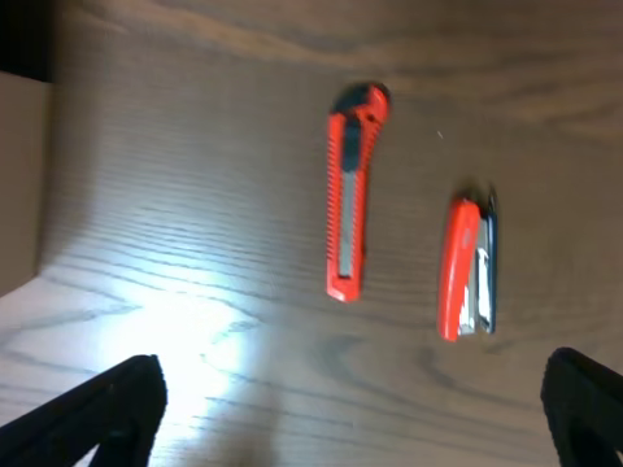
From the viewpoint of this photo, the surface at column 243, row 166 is 29 cm away.
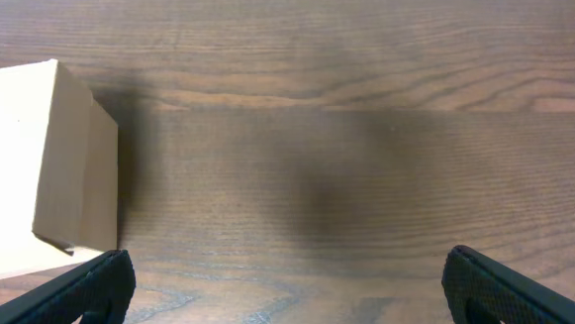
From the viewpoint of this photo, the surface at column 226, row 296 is 26 cm away.
